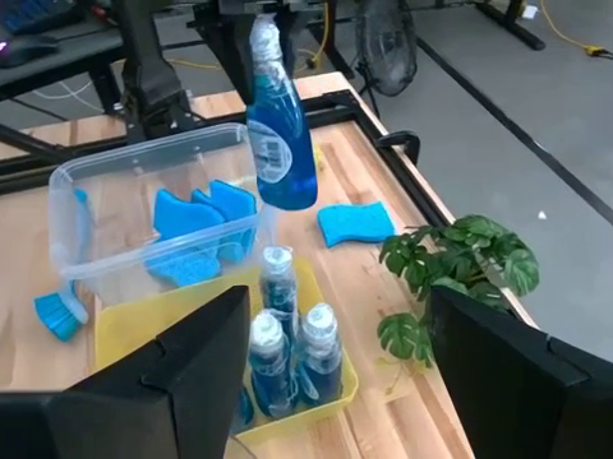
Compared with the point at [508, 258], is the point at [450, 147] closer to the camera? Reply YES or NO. NO
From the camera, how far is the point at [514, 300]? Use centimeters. 52.1
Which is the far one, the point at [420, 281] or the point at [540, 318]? point at [540, 318]
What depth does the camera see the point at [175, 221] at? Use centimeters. 56.1
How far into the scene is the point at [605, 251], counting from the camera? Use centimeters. 165.3
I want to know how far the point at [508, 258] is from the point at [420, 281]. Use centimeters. 9.6
